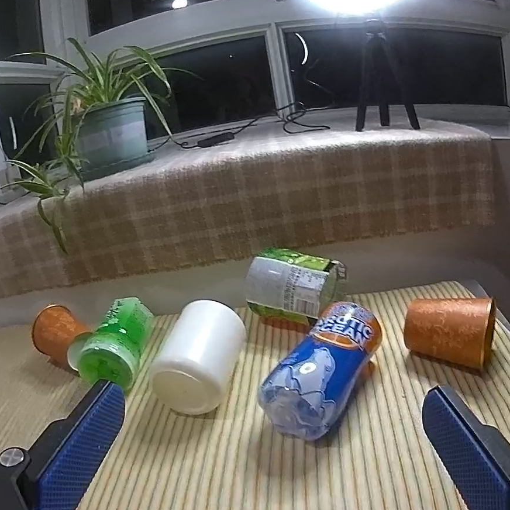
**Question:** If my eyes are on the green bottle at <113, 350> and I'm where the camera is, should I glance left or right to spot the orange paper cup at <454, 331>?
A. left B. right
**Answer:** B

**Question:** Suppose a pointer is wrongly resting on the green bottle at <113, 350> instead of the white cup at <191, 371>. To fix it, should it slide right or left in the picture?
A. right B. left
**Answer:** A

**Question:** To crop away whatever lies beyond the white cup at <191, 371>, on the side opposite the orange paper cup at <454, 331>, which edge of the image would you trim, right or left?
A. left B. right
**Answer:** A

